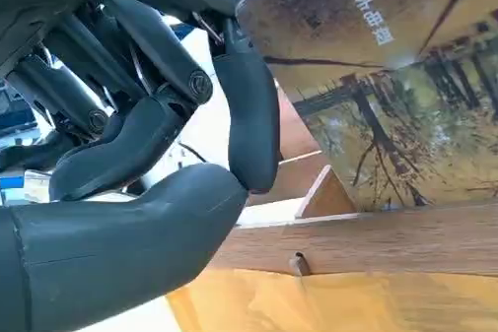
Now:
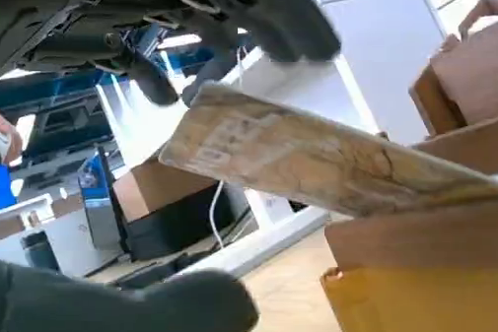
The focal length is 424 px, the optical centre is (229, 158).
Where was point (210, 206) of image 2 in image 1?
hidden
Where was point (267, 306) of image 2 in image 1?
hidden
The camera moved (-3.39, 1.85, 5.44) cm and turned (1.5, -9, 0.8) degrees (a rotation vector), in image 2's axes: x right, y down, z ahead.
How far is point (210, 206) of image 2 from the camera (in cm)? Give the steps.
Same point in image 1: hidden, so can't triangulate
Depth by eye ~ 102.8 cm
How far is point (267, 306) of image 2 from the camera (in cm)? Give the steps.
Same point in image 1: hidden, so can't triangulate
Depth by eye ~ 30.0 cm
